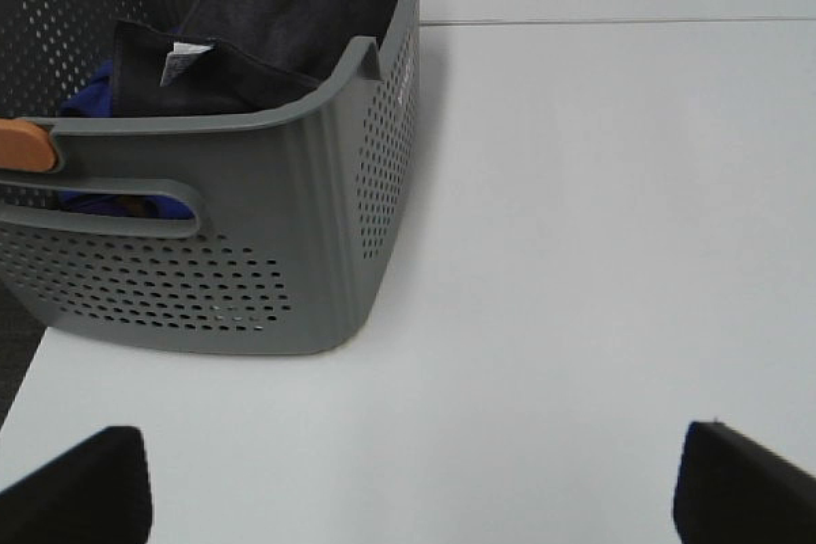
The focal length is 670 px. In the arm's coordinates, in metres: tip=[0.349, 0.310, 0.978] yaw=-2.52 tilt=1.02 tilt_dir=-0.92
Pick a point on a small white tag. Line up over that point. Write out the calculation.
Small white tag: at (188, 56)
Going straight down, the gripper lands: below the image
Offset right in the image: about -0.146 m
Offset up in the image: about 0.331 m
Image right, in the arm's axes = (cos(yaw), sin(yaw)) = (cos(-2.52), sin(-2.52)) = (-0.813, -0.582)
Image up, in the arm's axes = (-sin(yaw), cos(yaw)) = (0.582, -0.813)
Move = offset right * image right + offset up * image up = -0.146 * (-0.813, -0.582) + 0.331 * (0.582, -0.813) = (0.311, -0.184) m
New position = tip + move = (0.349, 0.310) + (0.311, -0.184) = (0.660, 0.126) m
Distance to move = sqrt(0.311^2 + (-0.184)^2) = 0.361 m
Lined up to begin with (within 0.02 m)? 0.361 >= 0.02, so no
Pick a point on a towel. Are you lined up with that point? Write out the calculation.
Towel: at (255, 41)
Going straight down, the gripper lands: below the image
Offset right in the image: about -0.120 m
Offset up in the image: about 0.397 m
Image right, in the arm's axes = (cos(yaw), sin(yaw)) = (cos(-2.52), sin(-2.52)) = (-0.813, -0.582)
Image up, in the arm's axes = (-sin(yaw), cos(yaw)) = (0.582, -0.813)
Move = offset right * image right + offset up * image up = -0.120 * (-0.813, -0.582) + 0.397 * (0.582, -0.813) = (0.329, -0.253) m
New position = tip + move = (0.349, 0.310) + (0.329, -0.253) = (0.678, 0.057) m
Distance to move = sqrt(0.329^2 + (-0.253)^2) = 0.415 m
Lined up (within 0.02 m)? 0.415 >= 0.02, so no
